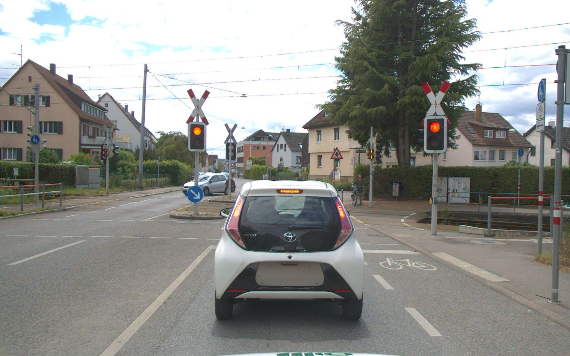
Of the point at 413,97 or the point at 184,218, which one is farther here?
the point at 413,97

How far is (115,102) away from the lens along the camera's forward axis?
7964 centimetres

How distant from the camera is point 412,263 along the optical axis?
8.79 metres

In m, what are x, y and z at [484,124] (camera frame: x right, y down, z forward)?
(24.54, -6.06, 60.26)

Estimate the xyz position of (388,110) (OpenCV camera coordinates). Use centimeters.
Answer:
(538, -336, 2607)

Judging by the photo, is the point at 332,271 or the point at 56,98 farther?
the point at 56,98

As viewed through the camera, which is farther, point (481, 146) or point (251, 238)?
point (481, 146)

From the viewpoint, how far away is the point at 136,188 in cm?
3980

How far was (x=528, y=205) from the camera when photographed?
2536 cm

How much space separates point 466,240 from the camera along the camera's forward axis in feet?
40.9

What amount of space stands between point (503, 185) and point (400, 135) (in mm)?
6173

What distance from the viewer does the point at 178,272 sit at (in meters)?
7.70

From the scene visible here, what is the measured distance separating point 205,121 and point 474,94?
16.0 metres

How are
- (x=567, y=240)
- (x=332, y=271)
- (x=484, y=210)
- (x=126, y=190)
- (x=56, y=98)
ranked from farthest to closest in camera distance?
(x=56, y=98)
(x=126, y=190)
(x=484, y=210)
(x=567, y=240)
(x=332, y=271)

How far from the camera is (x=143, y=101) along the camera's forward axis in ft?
131

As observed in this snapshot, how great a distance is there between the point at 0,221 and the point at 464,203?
21.6 m

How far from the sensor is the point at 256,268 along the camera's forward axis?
193 inches

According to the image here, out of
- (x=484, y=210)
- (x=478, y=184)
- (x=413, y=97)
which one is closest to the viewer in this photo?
(x=484, y=210)

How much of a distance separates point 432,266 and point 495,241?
448 cm

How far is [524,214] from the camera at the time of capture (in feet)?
72.0

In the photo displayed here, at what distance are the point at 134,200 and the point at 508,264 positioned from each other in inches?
893

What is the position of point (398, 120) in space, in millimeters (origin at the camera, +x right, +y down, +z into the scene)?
(6478, -3114, 28634)

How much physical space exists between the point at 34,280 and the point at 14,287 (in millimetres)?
438
